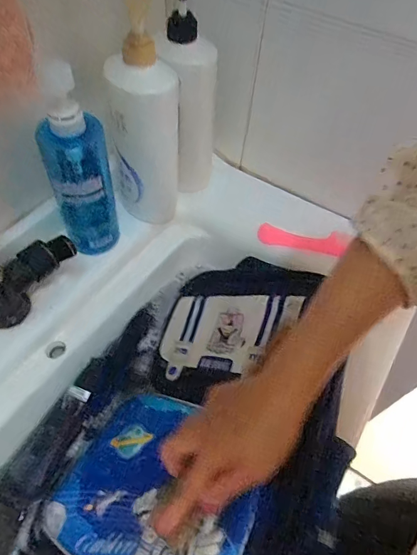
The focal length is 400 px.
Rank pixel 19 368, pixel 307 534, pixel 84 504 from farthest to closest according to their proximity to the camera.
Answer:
pixel 19 368, pixel 84 504, pixel 307 534

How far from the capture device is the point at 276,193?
63.8cm

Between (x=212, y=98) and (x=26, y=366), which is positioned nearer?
(x=26, y=366)

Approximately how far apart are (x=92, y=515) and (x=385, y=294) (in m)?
0.35

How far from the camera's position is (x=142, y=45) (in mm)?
417

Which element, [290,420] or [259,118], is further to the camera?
[259,118]

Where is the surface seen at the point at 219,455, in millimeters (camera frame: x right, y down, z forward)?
(8, 146, 326)

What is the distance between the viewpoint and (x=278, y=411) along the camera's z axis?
0.33 m

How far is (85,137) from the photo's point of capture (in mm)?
410

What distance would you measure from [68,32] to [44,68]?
0.395 feet

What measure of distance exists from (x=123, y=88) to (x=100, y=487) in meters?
0.43

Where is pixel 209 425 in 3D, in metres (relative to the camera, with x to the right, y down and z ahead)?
(0.001, 0.129, 0.347)

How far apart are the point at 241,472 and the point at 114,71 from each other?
1.346 feet

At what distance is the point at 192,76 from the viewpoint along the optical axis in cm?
49.2

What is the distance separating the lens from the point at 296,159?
63.0 cm

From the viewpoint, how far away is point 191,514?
0.33 m

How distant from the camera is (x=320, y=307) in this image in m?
0.34

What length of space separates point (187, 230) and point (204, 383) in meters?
0.25

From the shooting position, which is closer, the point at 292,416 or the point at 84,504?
the point at 292,416

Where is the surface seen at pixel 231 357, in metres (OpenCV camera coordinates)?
(0.027, 0.095, 0.468)

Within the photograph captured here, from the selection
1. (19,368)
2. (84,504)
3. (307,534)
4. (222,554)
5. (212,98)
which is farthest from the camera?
(212,98)

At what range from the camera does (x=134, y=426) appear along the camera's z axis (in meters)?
0.47

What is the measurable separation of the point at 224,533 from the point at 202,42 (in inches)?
20.06
